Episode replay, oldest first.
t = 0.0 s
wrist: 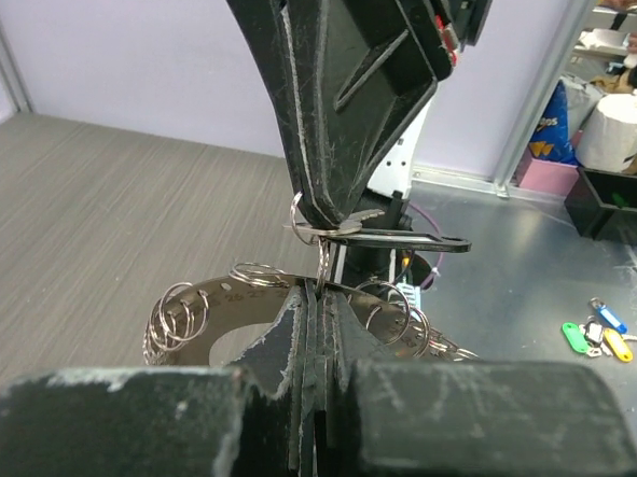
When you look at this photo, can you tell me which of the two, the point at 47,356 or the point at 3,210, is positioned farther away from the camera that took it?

The point at 3,210.

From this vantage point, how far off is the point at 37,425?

3.1 cm.

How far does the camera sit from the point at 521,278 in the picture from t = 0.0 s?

66.3 cm.

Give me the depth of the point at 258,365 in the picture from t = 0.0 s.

7.8 cm.

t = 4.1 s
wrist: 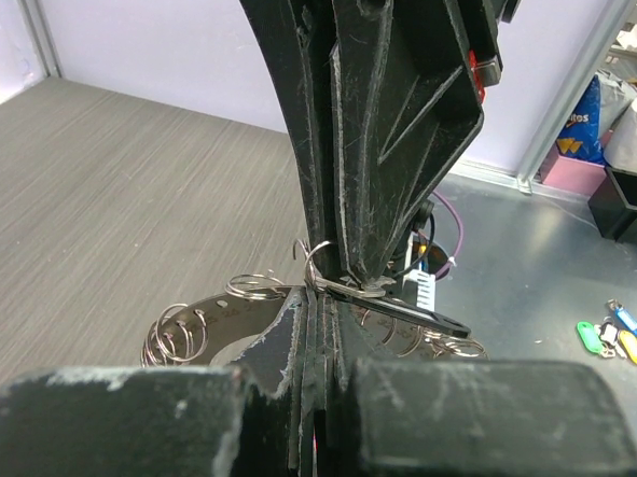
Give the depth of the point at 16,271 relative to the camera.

54.1 cm.

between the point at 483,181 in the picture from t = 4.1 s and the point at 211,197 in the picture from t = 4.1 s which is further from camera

The point at 483,181 in the picture from t = 4.1 s.

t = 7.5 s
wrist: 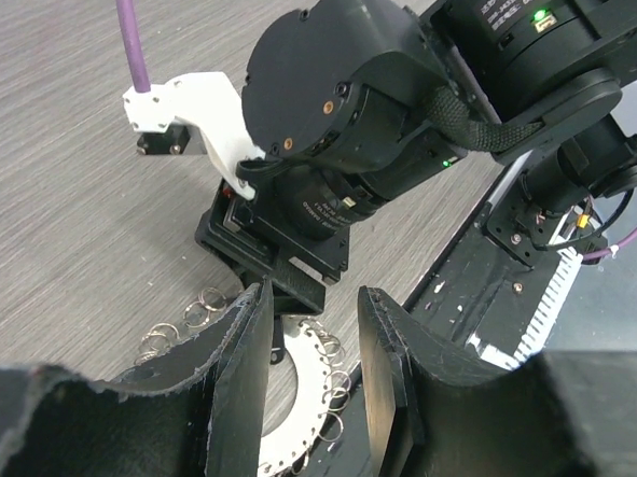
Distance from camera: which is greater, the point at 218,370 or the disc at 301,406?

The disc at 301,406.

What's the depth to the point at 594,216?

50.7 cm.

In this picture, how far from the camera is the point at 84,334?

31.9 cm.

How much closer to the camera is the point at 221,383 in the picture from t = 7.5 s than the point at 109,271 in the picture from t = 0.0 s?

52.6 cm.

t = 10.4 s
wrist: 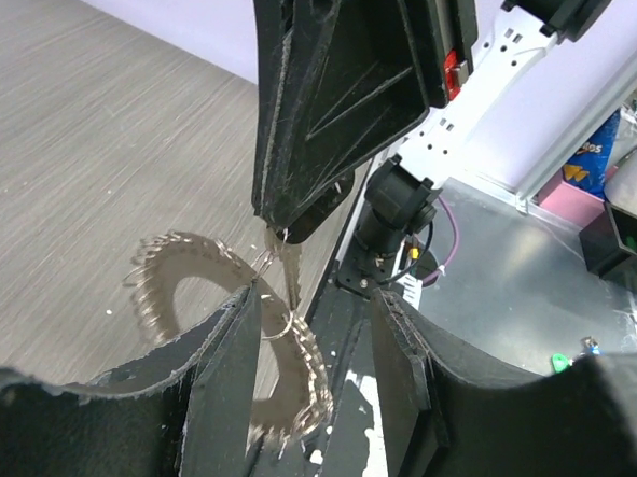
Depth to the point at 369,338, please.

51.0 cm.

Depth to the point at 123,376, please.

7.1 cm.

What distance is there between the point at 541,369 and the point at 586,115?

42.3 cm.

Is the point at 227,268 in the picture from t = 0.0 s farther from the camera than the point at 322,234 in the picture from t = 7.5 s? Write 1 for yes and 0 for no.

1

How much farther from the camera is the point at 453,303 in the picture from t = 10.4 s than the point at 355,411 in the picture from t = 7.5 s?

24.7 cm.

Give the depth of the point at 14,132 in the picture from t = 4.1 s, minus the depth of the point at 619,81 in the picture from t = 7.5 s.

56.5 cm.

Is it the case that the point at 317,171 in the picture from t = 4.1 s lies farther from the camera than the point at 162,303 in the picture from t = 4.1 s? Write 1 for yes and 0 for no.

0

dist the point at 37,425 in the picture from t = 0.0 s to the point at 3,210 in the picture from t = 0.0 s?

79.6 cm.

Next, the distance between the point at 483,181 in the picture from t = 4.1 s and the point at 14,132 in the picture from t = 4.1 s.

85.9 cm.

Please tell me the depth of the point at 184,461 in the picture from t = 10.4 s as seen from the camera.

6.5 cm.

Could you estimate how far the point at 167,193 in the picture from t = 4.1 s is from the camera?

68.4 cm.

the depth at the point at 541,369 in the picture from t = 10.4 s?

56.2 cm.

